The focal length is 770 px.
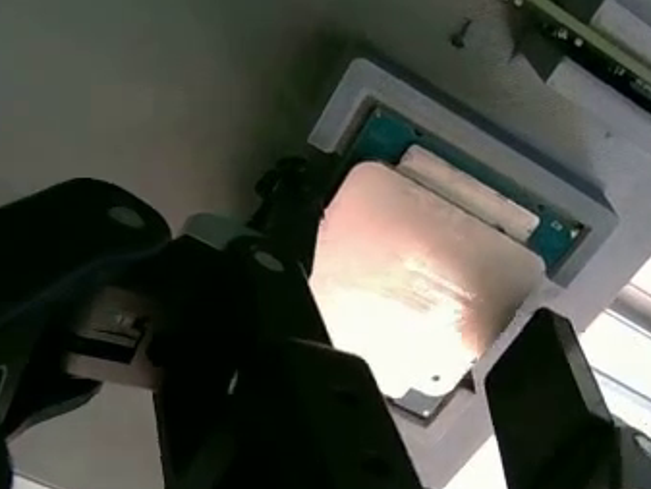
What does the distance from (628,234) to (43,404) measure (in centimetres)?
11.4

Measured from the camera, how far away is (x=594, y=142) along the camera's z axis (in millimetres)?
145

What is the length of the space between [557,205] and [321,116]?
46mm

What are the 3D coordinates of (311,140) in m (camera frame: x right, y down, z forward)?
(-0.002, -0.018, 0.137)

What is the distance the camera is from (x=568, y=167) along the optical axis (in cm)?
14.7

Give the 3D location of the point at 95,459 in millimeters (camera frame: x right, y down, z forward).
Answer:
(-58, 54, 190)

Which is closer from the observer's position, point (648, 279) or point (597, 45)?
point (597, 45)

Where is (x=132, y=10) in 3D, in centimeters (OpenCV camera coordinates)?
(-3.4, -4.1, 14.2)

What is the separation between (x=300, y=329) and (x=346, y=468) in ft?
0.093

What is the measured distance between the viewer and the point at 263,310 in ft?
0.339

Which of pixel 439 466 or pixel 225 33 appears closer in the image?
pixel 225 33

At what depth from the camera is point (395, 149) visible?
13.7 cm

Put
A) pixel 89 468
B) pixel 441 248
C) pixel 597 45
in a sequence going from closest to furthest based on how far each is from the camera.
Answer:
1. pixel 597 45
2. pixel 441 248
3. pixel 89 468

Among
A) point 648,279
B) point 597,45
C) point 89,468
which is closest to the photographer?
point 597,45

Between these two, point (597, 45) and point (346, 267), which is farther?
point (346, 267)

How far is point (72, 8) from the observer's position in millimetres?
142

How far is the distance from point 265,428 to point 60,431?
0.117 meters

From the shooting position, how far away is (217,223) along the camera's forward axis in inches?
4.98

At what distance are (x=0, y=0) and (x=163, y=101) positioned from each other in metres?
0.032

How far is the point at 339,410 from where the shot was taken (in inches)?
3.35

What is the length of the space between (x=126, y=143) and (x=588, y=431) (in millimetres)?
100

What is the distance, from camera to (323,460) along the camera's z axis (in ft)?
0.251

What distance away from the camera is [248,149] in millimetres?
152
